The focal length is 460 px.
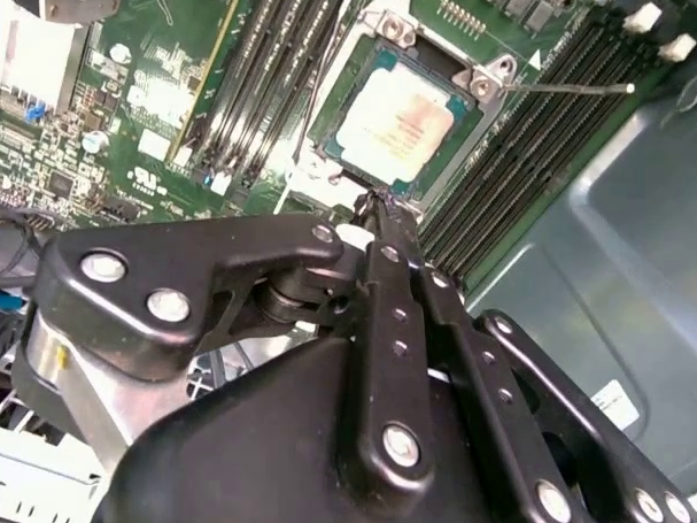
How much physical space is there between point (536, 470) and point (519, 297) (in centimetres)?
16.3

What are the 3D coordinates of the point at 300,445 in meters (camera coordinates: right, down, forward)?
(-0.007, 0.026, 0.065)

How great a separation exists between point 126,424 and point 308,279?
0.178ft

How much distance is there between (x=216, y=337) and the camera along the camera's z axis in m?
0.101

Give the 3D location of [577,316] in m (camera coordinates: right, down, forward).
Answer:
(0.094, 0.023, 0.185)

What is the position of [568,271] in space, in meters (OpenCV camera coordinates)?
(0.098, 0.005, 0.201)

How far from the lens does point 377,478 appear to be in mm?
59

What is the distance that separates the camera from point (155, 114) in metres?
0.214

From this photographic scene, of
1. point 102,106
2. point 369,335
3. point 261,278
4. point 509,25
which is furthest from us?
point 102,106

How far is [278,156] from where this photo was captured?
0.222 metres

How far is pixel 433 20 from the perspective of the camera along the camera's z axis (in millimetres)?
189

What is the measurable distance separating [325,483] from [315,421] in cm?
1.0

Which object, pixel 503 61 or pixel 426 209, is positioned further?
pixel 426 209

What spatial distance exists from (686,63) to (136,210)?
0.268 metres

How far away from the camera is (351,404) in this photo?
0.235 feet

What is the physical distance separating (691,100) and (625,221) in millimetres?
54

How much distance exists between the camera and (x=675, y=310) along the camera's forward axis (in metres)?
0.149

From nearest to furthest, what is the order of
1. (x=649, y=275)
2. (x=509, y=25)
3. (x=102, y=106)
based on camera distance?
(x=649, y=275)
(x=509, y=25)
(x=102, y=106)

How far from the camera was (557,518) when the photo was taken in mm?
64

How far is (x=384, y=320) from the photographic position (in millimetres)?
92

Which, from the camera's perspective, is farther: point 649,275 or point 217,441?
point 649,275
